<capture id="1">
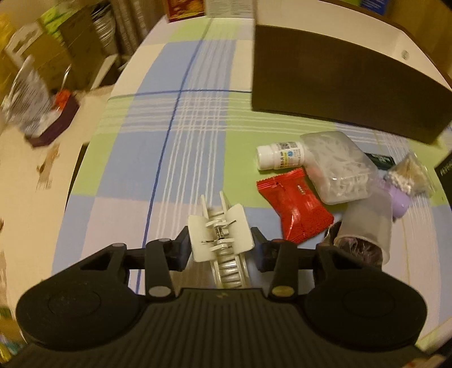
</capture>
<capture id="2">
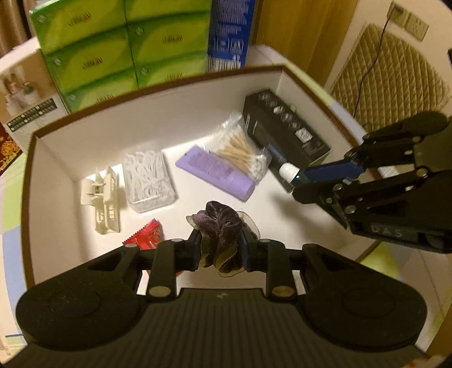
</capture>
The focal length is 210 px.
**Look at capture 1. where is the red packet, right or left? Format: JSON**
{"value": "right"}

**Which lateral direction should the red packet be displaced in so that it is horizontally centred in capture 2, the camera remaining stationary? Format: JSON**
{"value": "right"}

